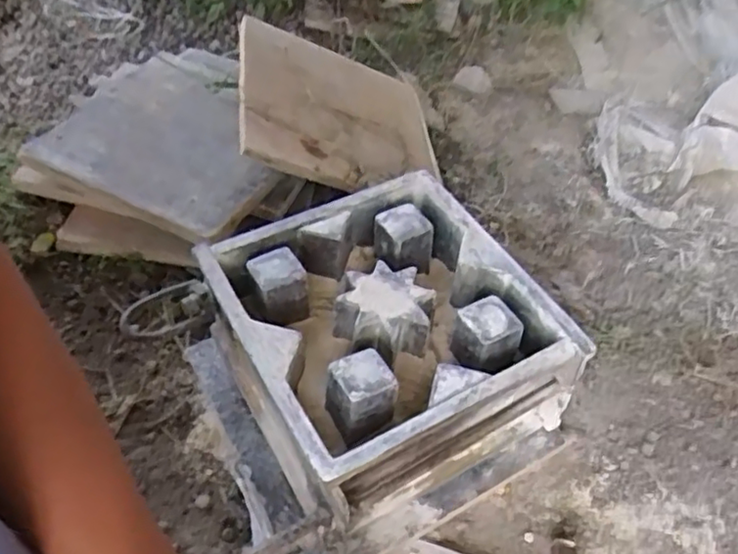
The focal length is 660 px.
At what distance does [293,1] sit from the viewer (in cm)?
101.5

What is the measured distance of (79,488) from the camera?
0.360 meters

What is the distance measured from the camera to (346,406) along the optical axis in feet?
1.524

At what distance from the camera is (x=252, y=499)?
529 millimetres

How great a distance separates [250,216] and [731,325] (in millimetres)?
503

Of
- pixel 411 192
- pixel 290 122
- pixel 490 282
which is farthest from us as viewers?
pixel 290 122

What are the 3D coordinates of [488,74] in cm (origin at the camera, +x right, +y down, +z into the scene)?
(17.5, -29.6, 97.1)

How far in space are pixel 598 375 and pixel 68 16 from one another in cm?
87.6

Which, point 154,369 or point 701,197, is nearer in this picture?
point 154,369

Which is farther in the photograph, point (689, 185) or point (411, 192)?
point (689, 185)

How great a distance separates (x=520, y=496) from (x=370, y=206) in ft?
0.922

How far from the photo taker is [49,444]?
0.345 m

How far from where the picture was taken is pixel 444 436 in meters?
0.495

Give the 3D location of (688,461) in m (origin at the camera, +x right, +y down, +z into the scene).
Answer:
(0.281, 0.162, 0.584)

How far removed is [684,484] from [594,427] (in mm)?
85

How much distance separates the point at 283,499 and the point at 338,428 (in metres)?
0.089

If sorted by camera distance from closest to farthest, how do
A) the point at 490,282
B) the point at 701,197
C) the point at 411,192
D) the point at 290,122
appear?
1. the point at 490,282
2. the point at 411,192
3. the point at 290,122
4. the point at 701,197

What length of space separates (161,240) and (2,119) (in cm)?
32.8

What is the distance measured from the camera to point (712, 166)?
2.832 feet

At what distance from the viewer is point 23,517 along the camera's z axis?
13.64 inches

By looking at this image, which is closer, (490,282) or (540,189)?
(490,282)

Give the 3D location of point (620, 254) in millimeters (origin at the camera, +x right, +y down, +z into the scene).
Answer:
(285, -25, 753)

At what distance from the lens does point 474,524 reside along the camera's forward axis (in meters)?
0.549
